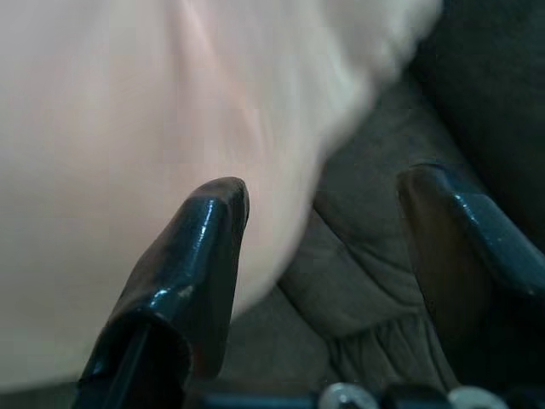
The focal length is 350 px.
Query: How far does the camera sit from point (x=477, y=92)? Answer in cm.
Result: Looks like 37.1 centimetres.
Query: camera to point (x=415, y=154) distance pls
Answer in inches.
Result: Close to 16.6 inches.
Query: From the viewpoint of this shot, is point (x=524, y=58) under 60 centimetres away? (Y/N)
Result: Y
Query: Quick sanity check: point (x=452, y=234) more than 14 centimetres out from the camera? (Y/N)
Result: N
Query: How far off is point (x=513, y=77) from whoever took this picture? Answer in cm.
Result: It's 34.9 centimetres away.
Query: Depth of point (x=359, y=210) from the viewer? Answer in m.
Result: The camera is 0.454 metres from point (x=359, y=210).
